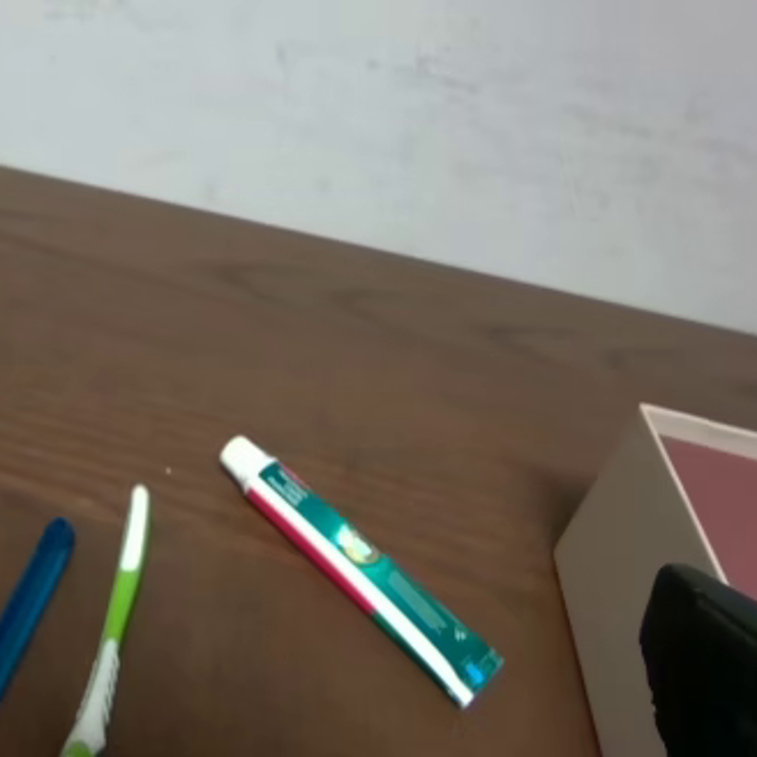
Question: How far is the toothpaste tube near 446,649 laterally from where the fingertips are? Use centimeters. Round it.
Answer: Right: 7 cm

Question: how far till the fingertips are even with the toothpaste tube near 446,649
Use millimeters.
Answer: 134 mm

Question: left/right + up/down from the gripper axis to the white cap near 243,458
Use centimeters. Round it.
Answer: Left: 1 cm / down: 12 cm

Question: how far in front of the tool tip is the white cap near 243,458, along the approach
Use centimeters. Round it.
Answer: 21 cm

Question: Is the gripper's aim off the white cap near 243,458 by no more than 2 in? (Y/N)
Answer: N

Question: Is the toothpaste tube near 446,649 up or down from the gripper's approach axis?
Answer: Down

